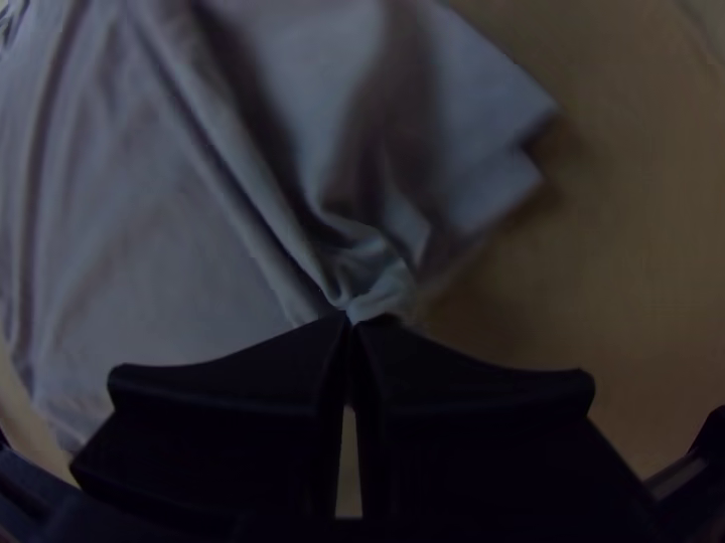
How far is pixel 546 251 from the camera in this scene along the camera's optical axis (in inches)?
5.74

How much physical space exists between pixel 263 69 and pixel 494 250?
5.61 inches

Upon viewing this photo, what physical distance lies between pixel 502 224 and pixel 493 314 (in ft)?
0.133

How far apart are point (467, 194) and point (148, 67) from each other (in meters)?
0.193

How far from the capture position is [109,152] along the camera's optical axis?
0.499 feet

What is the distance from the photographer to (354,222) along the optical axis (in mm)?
144

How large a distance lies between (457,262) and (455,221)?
1.9 centimetres

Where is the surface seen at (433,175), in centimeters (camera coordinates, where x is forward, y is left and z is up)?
(14.0, -3.0, 4.0)

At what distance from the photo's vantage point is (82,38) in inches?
5.85

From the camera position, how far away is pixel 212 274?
15.2 cm

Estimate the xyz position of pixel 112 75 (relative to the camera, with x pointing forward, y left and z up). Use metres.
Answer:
(0.151, 0.160, 0.120)

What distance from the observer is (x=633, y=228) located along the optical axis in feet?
0.470

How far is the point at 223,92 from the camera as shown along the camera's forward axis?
14.4cm

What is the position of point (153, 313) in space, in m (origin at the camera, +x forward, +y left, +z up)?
(0.154, 0.106, -0.024)

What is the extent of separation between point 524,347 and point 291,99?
0.161 m

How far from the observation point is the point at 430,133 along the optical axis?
14.0 cm

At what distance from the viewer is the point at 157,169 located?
0.151m

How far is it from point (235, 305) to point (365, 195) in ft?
0.253
